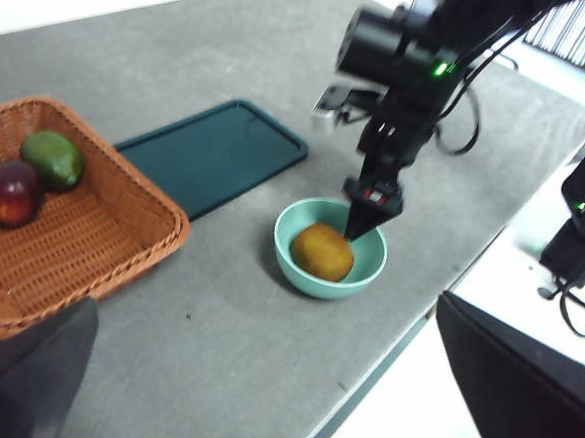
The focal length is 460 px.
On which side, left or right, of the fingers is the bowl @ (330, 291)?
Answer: right
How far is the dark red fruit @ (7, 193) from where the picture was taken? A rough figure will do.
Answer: ~45 cm
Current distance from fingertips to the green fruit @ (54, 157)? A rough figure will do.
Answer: ~44 cm
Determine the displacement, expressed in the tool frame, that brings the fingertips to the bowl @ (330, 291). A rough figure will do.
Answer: right 6 cm, down 18 cm and forward 29 cm
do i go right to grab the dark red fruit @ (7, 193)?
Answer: no
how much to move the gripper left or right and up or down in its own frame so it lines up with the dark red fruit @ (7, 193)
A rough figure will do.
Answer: left 26 cm and down 8 cm
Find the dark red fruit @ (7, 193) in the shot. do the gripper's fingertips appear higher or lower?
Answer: lower
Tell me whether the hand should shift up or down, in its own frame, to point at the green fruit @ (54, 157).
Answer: down
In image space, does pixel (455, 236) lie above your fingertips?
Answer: yes
